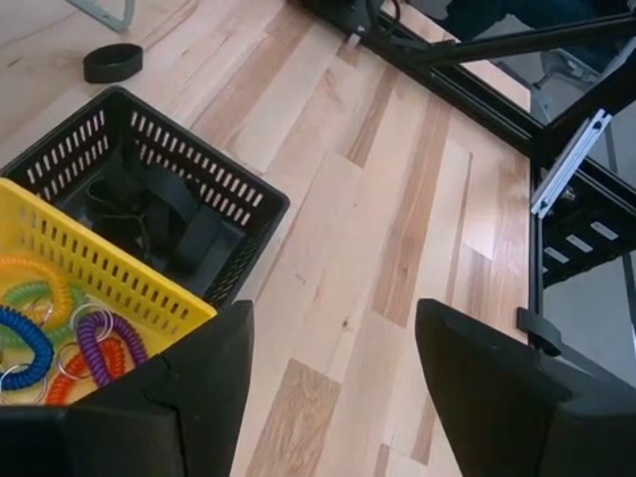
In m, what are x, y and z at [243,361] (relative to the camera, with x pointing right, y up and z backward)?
(-0.016, -0.026, -0.090)

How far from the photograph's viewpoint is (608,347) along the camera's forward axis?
1818mm

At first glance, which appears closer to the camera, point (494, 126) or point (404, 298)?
point (404, 298)

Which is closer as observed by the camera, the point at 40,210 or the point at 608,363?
the point at 40,210

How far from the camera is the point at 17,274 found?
25.6 cm

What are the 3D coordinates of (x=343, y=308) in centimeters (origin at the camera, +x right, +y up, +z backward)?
(2.2, -6.0, -37.1)

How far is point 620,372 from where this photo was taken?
1775 millimetres

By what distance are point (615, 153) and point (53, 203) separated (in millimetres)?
3295

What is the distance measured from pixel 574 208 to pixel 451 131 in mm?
258

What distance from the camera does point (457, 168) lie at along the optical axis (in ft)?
1.811

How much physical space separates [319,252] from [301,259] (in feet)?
0.069

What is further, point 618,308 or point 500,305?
point 618,308

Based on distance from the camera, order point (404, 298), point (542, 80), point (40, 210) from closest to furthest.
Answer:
point (40, 210), point (404, 298), point (542, 80)

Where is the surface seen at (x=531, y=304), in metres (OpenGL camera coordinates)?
(0.238, -0.073, -0.486)

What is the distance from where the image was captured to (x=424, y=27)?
2.276ft

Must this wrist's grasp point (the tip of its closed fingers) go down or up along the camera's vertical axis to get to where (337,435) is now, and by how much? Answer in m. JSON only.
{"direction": "down", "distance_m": 0.125}

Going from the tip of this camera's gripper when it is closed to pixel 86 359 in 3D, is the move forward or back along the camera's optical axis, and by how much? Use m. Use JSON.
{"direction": "forward", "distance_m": 0.135}

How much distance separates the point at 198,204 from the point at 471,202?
0.346m

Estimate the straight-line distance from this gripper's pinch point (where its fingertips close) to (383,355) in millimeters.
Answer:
273

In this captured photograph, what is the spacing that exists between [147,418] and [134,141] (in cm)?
32.2

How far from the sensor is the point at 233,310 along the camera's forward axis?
96mm

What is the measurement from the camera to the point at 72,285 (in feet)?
0.887

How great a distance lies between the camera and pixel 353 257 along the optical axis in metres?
0.403

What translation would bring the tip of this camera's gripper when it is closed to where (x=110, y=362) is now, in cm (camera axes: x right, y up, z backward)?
(-13.4, -5.6, -14.9)

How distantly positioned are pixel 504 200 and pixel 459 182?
74 mm

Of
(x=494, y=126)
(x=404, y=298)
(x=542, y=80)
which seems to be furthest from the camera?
(x=542, y=80)

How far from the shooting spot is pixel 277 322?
1.105 ft
